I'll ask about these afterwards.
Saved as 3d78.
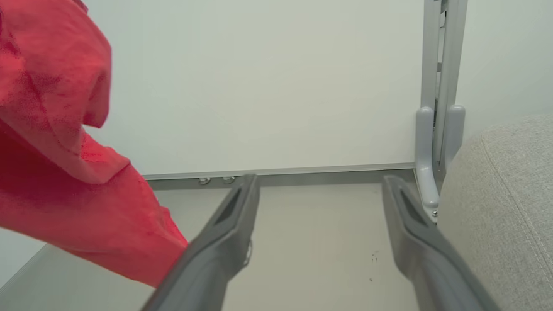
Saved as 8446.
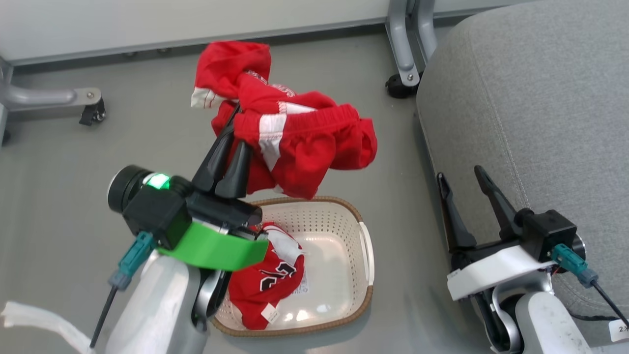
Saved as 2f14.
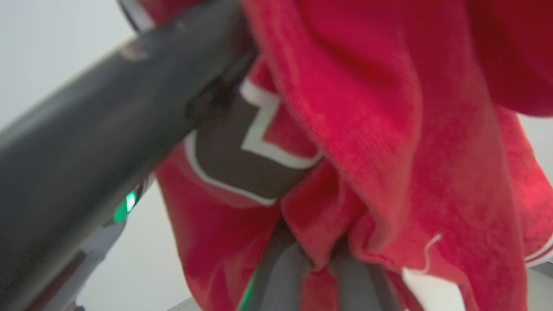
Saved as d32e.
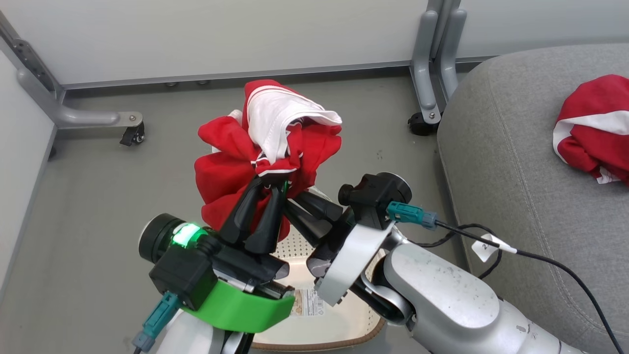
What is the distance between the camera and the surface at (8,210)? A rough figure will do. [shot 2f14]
6 cm

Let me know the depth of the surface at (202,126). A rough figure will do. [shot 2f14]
7 cm

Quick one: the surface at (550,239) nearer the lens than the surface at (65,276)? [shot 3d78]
yes

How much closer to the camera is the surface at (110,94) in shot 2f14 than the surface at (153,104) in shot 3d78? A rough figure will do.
81 cm

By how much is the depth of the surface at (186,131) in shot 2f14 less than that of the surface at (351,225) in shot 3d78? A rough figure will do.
68 cm

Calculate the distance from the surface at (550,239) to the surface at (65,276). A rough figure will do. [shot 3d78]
103 cm

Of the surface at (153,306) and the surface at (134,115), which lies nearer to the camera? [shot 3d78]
the surface at (153,306)

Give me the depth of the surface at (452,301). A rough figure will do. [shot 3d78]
6 cm

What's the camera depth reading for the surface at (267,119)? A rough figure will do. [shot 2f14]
7 cm

